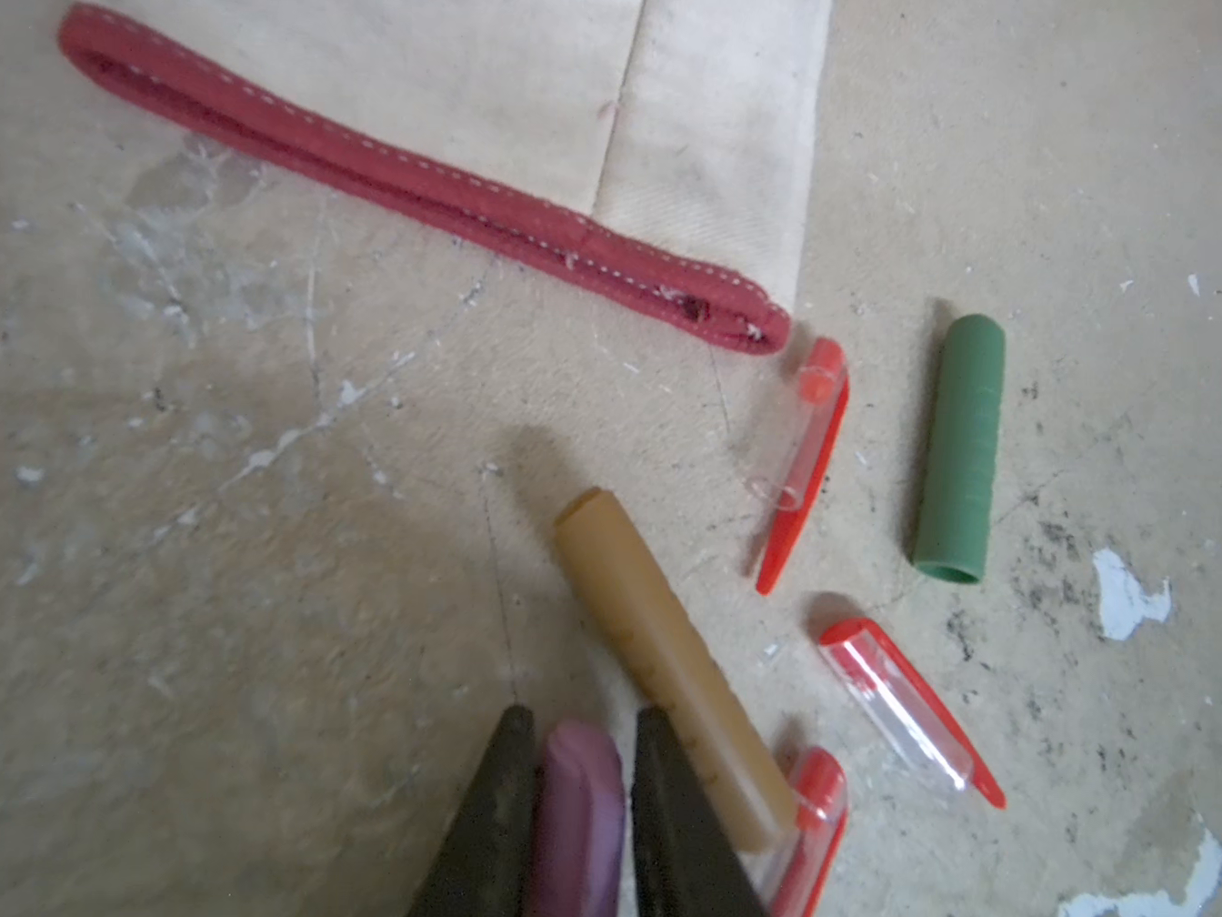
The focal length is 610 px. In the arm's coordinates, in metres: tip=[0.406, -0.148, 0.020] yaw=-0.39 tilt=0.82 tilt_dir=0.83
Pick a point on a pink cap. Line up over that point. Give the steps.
Pink cap: at (579, 828)
Where the gripper would land: (583, 747)
Offset right in the image ≈ -0.005 m
Offset up in the image ≈ -0.006 m
Image right, in the arm's axes = (cos(yaw), sin(yaw)) = (cos(-0.39), sin(-0.39)) = (0.925, -0.380)
Image up, in the arm's axes = (-sin(yaw), cos(yaw)) = (0.380, 0.925)
Move = offset right * image right + offset up * image up = -0.005 * (0.925, -0.380) + (-0.006) * (0.380, 0.925) = (-0.007, -0.004) m
Goal = tip + move = (0.406, -0.148) + (-0.007, -0.004) = (0.399, -0.152) m
Distance to move = sqrt((-0.007)^2 + (-0.004)^2) = 0.008 m
Lined up already (within 0.02 m)? 0.008 < 0.02, so yes
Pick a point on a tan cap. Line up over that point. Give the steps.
Tan cap: at (666, 664)
Where the gripper would land: (583, 747)
Offset right in the image ≈ 0.011 m
Offset up in the image ≈ 0.011 m
Image right, in the arm's axes = (cos(yaw), sin(yaw)) = (cos(-0.39), sin(-0.39)) = (0.925, -0.380)
Image up, in the arm's axes = (-sin(yaw), cos(yaw)) = (0.380, 0.925)
Move = offset right * image right + offset up * image up = 0.011 * (0.925, -0.380) + 0.011 * (0.380, 0.925) = (0.014, 0.006) m
Goal = tip + move = (0.406, -0.148) + (0.014, 0.006) = (0.420, -0.142) m
Distance to move = sqrt(0.014^2 + 0.006^2) = 0.015 m
Lined up already (within 0.02 m)? 0.015 < 0.02, so yes
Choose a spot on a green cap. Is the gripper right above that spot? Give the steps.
Green cap: at (961, 446)
Where the gripper would land: (583, 747)
Offset right in the image ≈ 0.085 m
Offset up in the image ≈ 0.050 m
Image right, in the arm's axes = (cos(yaw), sin(yaw)) = (cos(-0.39), sin(-0.39)) = (0.925, -0.380)
Image up, in the arm's axes = (-sin(yaw), cos(yaw)) = (0.380, 0.925)
Move = offset right * image right + offset up * image up = 0.085 * (0.925, -0.380) + 0.050 * (0.380, 0.925) = (0.098, 0.014) m
Goal = tip + move = (0.406, -0.148) + (0.098, 0.014) = (0.504, -0.134) m
Distance to move = sqrt(0.098^2 + 0.014^2) = 0.099 m
Lined up (within 0.02 m)? 0.099 >= 0.02, so no
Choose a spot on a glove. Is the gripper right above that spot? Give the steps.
Glove: at (470, 50)
Where the gripper would land: (583, 747)
Offset right in the image ≈ -0.025 m
Offset up in the image ≈ 0.111 m
Image right, in the arm's axes = (cos(yaw), sin(yaw)) = (cos(-0.39), sin(-0.39)) = (0.925, -0.380)
Image up, in the arm's axes = (-sin(yaw), cos(yaw)) = (0.380, 0.925)
Move = offset right * image right + offset up * image up = -0.025 * (0.925, -0.380) + 0.111 * (0.380, 0.925) = (0.019, 0.112) m
Goal = tip + move = (0.406, -0.148) + (0.019, 0.112) = (0.425, -0.036) m
Distance to move = sqrt(0.019^2 + 0.112^2) = 0.114 m
Lined up (within 0.02 m)? 0.114 >= 0.02, so no
